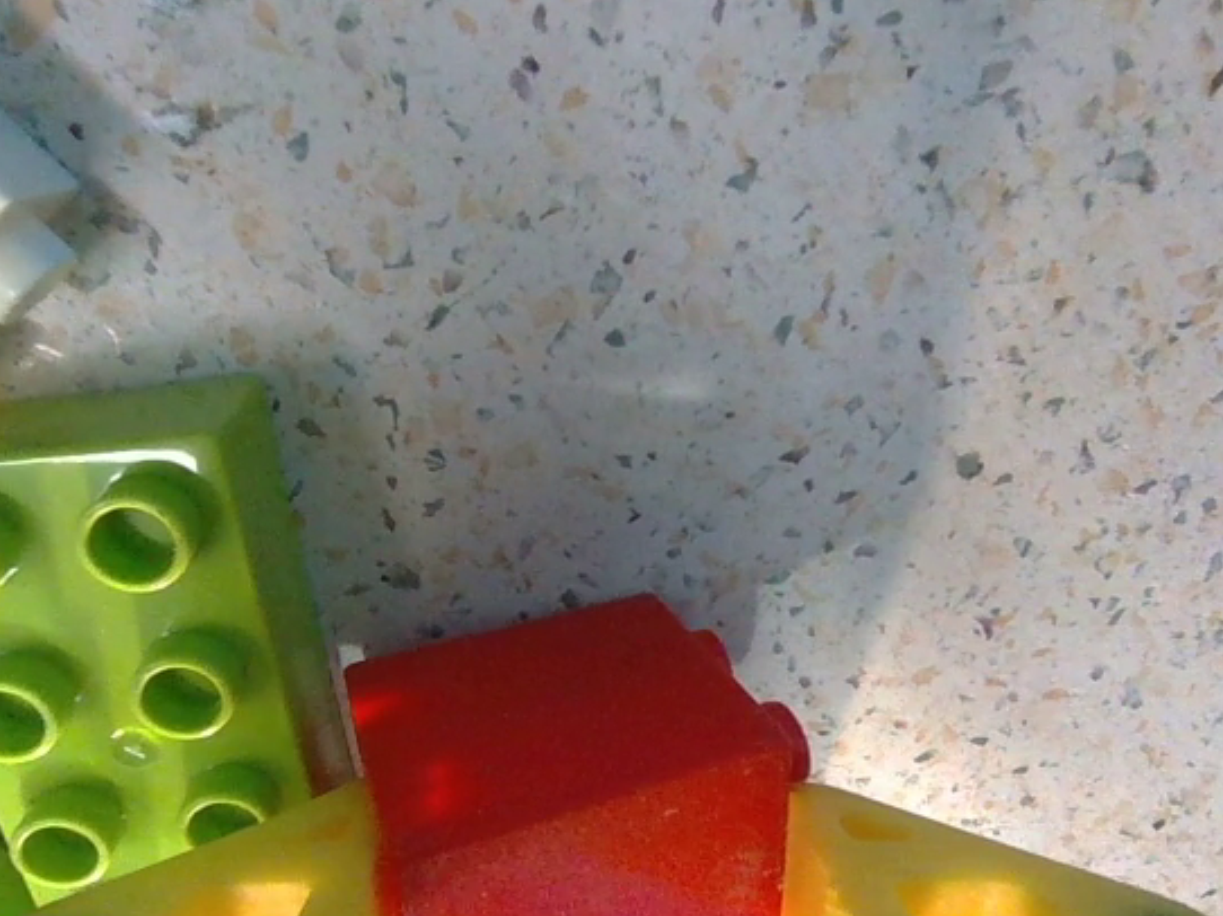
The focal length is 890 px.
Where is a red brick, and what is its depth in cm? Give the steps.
Pixel: (574, 824)
Endpoints: (378, 860), (795, 785)
Apparent span = sqrt((795 - 378)^2 + (860 - 785)^2) = 424 px
Physical span ≈ 3.9 cm
Depth = focal length * physical span / apparent span = 890 * 3.9 / 424 = 8.2 cm
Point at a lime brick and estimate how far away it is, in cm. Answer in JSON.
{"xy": [84, 630], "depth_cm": 8.1}
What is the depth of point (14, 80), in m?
0.080
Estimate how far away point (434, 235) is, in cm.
9.0
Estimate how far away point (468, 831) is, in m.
0.077
